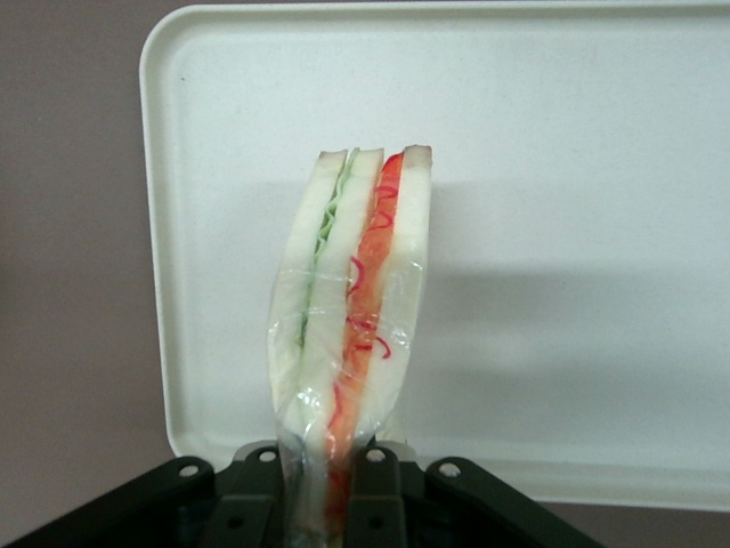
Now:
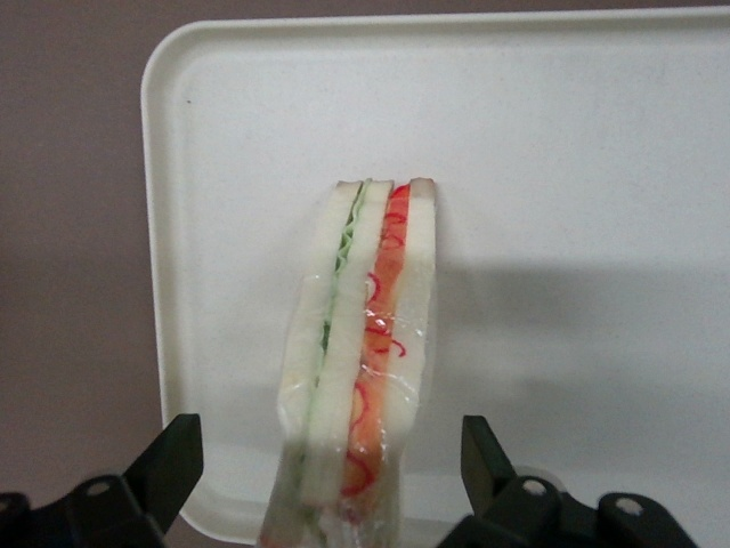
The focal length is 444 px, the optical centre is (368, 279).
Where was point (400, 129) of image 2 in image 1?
[375, 103]
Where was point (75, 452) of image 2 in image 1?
[77, 409]
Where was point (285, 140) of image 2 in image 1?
[272, 114]
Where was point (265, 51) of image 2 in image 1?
[252, 33]
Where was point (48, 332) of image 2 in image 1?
[49, 296]
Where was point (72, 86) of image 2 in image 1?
[71, 63]
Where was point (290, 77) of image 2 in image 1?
[276, 56]
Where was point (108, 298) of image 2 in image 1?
[108, 262]
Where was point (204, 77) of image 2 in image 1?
[197, 56]
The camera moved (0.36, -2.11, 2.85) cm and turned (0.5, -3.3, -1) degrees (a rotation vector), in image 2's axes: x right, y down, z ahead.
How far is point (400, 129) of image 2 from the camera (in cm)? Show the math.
Match in image 1: (375, 103)
Lens distortion: small
Without the rotation = (375, 103) rotated by (-0.5, 3.3, 1) degrees = (404, 107)
Disparity in y = 107 − 129 = -22 px
Pixels from centre = 107 − 279 = -172 px
Depth = (focal length × move down − pixels from centre × move ahead) / disparity = (444 × (-2.11) − (-172) × 2.85) / (-22) = (-936.84 − (-490.2)) / (-22) = -446.64 / (-22) = 20.3 cm
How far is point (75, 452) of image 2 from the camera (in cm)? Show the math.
Match in image 1: (77, 409)
Lens distortion: small
Without the rotation = (77, 409) rotated by (-0.5, 3.3, 1) degrees = (109, 404)
Disparity in y = 404 − 452 = -48 px
Pixels from centre = 404 − 279 = 125 px
Depth = (focal length × move down − pixels from centre × move ahead) / disparity = (444 × (-2.11) − 125 × 2.85) / (-48) = (-936.84 − 356.25) / (-48) = -1293.09 / (-48) = 26.9 cm
